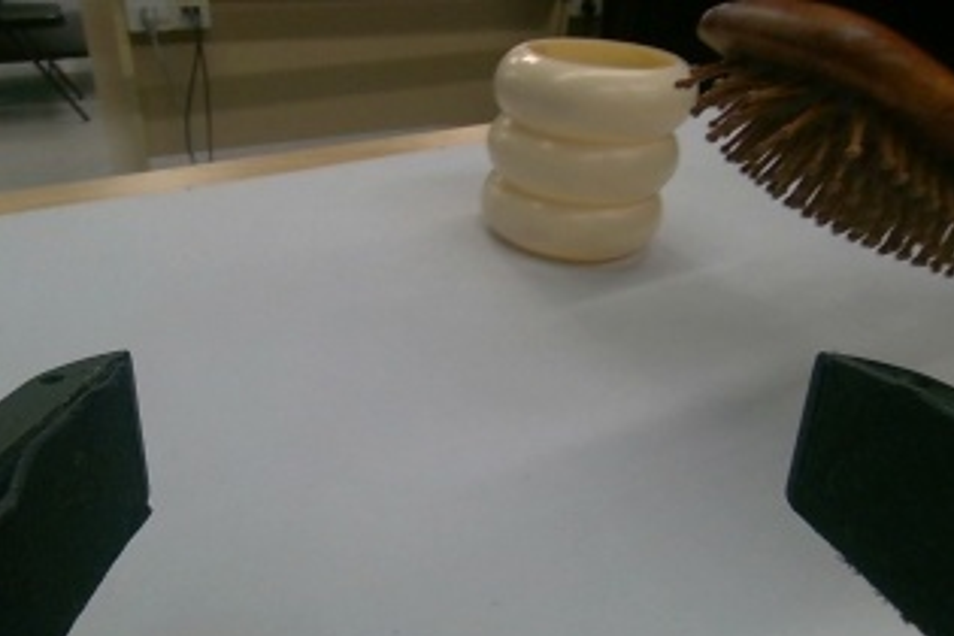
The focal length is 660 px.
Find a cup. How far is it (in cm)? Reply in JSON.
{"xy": [586, 146], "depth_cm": 32.7}
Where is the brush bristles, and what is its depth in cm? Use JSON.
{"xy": [870, 168], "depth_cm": 18.0}
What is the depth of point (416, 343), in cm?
29.5
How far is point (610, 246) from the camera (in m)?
0.354
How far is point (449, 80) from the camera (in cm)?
173.8
